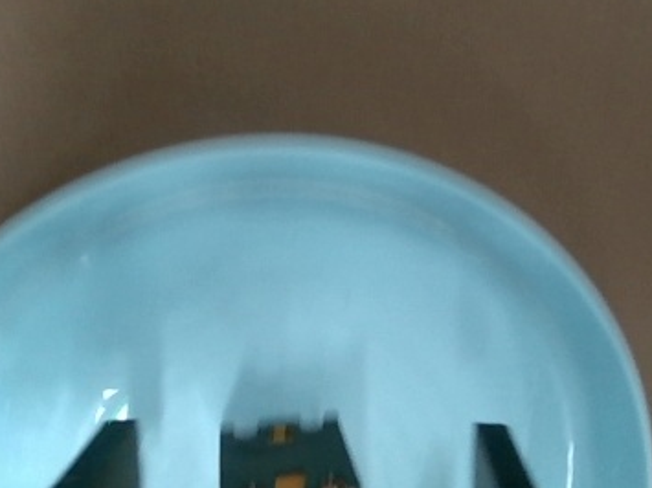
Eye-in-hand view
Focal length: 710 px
depth of the blue plate at pixel (13, 290)
Tell me briefly. It may not be in the frame, in which case answer can't see it.
Answer:
The camera is 15.6 cm from the blue plate at pixel (13, 290).
